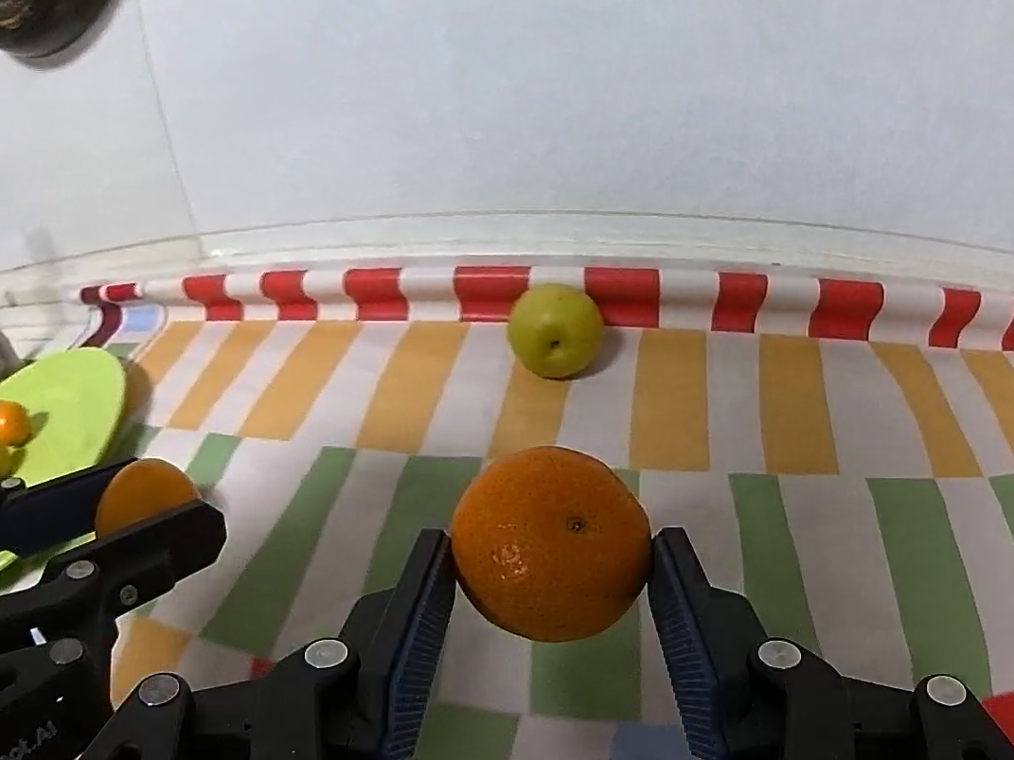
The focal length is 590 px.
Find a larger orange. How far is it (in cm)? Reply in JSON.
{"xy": [550, 536], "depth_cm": 10.5}
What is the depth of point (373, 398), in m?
0.305
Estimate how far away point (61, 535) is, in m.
0.119
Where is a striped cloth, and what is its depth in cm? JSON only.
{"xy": [898, 502], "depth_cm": 23.0}
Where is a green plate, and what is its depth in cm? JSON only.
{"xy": [71, 395], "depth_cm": 31.0}
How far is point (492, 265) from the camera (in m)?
0.327
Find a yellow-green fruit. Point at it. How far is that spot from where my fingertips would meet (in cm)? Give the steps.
Where the fingertips would meet: at (554, 548), depth ≈ 12.9 cm
Yellow-green fruit: at (555, 330), depth ≈ 28.4 cm
Ahead = object depth - fingertip depth = 28.4 - 12.9 = 15.5 cm
Right of the fingertips ≈ 0.1 cm
Down from the fingertips ≈ -6.4 cm
Total distance = √(ahead² + right² + down²) = √(15.5² + 0.1² + (-6.4)²) = 16.8 cm
